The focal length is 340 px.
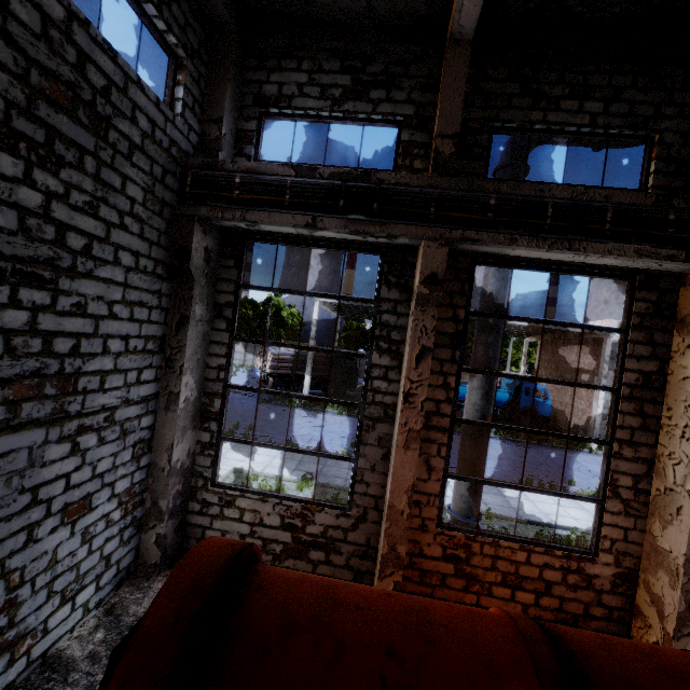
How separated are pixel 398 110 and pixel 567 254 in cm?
411

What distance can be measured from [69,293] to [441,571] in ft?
24.6

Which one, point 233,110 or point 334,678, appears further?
point 233,110

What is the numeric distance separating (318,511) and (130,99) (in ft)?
24.1

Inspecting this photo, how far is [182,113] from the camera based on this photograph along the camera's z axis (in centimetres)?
588

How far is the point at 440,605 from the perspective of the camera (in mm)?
3520

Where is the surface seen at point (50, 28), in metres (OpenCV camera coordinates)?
(-3.09, -3.31, 3.61)

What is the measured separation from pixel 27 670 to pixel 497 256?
9.15 m

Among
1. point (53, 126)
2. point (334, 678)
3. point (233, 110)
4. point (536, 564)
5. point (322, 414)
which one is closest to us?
point (334, 678)

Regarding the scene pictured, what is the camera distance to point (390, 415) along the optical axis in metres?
6.61

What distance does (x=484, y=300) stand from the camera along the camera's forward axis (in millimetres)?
7477

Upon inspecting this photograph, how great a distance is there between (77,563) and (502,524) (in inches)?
430

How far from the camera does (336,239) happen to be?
22.0ft

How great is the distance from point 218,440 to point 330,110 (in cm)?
691

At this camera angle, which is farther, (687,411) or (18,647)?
(687,411)

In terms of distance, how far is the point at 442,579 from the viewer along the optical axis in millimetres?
6500

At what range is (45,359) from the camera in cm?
404

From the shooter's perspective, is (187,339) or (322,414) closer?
(187,339)

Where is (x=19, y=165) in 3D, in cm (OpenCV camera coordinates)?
(-330, -182, 350)

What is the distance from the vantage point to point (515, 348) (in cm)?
5200

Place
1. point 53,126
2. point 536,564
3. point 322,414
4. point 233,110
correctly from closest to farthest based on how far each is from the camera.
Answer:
point 53,126, point 536,564, point 233,110, point 322,414

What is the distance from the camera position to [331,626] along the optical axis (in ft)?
9.99

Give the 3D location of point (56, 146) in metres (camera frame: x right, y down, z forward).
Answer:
(-3.21, -2.21, 3.84)
